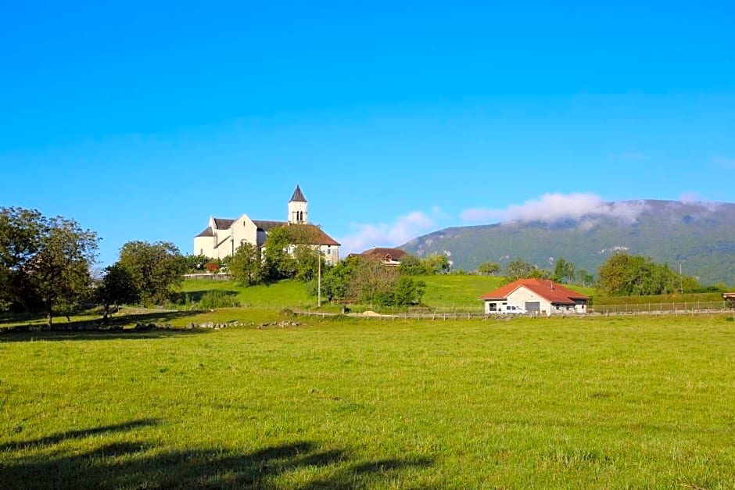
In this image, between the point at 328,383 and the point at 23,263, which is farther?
the point at 23,263

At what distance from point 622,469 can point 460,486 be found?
2.49 m

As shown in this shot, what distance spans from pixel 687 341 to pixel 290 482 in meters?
30.9

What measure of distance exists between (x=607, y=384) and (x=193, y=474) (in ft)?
43.4

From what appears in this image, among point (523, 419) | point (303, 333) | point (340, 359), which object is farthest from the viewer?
point (303, 333)

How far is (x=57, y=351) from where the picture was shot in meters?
25.1

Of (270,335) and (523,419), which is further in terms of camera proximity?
(270,335)

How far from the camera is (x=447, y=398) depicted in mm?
15180

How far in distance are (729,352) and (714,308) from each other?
161ft

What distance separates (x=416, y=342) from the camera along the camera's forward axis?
110 feet

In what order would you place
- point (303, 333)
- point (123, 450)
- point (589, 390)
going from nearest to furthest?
point (123, 450) < point (589, 390) < point (303, 333)

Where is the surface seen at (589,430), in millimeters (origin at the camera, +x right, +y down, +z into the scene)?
(4034, 3372, 11305)

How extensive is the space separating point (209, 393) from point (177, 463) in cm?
714

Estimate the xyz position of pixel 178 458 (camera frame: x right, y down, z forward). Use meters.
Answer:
(-2.71, 3.06, 8.91)

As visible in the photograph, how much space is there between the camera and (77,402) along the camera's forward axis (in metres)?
14.0

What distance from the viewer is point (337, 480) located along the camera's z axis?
780 cm

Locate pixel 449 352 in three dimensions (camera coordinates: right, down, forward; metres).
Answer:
(3.52, 4.62, 26.80)

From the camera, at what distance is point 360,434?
10.6 metres

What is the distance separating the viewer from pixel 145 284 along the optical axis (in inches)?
2808

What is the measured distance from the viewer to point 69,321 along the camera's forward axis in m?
65.1

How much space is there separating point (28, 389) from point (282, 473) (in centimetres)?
1067

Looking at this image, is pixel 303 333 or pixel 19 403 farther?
pixel 303 333

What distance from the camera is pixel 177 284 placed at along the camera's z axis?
77062mm
